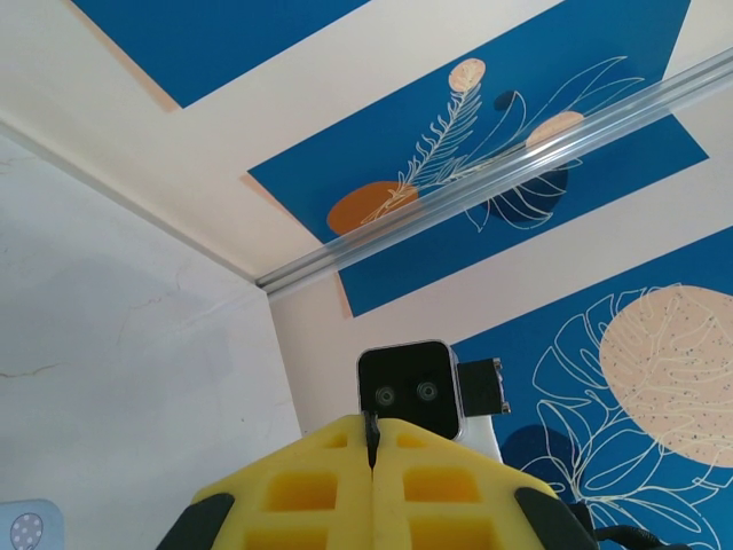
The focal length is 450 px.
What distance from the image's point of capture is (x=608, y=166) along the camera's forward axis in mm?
750

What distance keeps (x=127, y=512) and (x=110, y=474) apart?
0.033 m

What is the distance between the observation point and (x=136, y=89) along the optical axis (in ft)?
1.493

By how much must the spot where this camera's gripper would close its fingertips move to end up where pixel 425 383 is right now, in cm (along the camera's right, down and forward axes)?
(2.3, 1.1, 9.5)

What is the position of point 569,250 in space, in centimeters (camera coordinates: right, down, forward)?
(32.5, -3.6, 72.1)

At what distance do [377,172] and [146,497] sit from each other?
0.512m

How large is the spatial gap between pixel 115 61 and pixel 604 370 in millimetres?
708

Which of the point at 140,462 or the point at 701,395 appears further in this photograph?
the point at 701,395

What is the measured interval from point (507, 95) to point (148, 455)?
2.059 ft

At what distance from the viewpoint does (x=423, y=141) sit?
0.671 meters

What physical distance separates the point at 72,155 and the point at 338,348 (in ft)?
1.566

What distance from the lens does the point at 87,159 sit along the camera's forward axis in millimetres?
507

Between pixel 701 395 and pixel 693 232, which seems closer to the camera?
pixel 701 395

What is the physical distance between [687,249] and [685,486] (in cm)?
33.2

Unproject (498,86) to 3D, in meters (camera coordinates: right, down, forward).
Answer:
(0.182, -0.258, 0.622)

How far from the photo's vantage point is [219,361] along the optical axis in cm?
57.4

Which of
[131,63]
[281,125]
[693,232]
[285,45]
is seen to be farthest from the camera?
[693,232]

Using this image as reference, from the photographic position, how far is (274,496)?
66 millimetres

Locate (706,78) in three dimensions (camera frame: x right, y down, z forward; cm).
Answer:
(55.5, -31.8, 73.1)

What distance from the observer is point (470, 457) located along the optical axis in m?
0.073

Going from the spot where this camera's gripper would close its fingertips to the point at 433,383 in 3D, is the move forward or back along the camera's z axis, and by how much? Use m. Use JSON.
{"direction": "forward", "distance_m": 0.094}

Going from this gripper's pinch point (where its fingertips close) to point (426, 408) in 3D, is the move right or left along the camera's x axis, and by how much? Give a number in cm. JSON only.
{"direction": "right", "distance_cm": 2.3}

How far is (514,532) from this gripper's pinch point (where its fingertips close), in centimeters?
4.2

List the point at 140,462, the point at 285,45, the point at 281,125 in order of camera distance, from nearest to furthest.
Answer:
the point at 140,462 < the point at 285,45 < the point at 281,125

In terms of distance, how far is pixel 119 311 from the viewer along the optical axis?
447 millimetres

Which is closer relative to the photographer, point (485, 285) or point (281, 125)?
point (281, 125)

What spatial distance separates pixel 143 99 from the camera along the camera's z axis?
1.532ft
